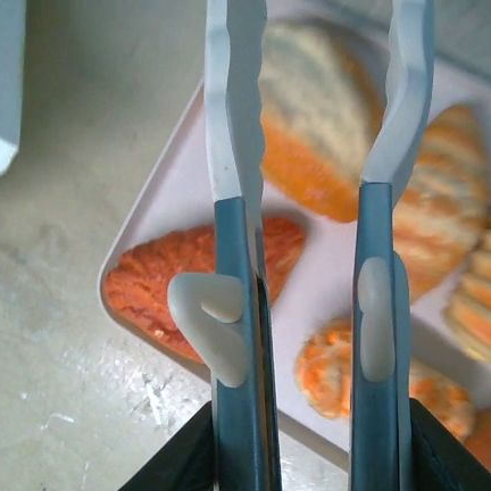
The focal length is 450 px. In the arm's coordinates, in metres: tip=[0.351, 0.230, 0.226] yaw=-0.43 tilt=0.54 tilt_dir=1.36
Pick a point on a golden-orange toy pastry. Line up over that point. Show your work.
Golden-orange toy pastry: at (323, 360)
Where the gripper would land: (311, 421)
Offset right in the picture: about -0.018 m, ignoring height (the point only appears right of the landing spot because of the viewpoint)
Offset up in the picture: about -0.015 m, ignoring height (the point only appears above the landing spot because of the viewpoint)
Picture right, in the arm's axes = (cos(yaw), sin(yaw)) = (cos(-0.43), sin(-0.43)) = (0.909, -0.417)
Picture up, in the arm's axes = (-sin(yaw), cos(yaw)) = (0.417, 0.909)
Move = offset right * picture right + offset up * picture up = -0.018 * (0.909, -0.417) + (-0.015) * (0.417, 0.909) = (-0.023, -0.006) m
Goal = tip + move = (0.351, 0.230) + (-0.023, -0.006) = (0.328, 0.224) m
Distance to move = sqrt((-0.023)^2 + (-0.006)^2) = 0.024 m
Lined up before moving (within 0.02 m)? 0.024 >= 0.02, so no
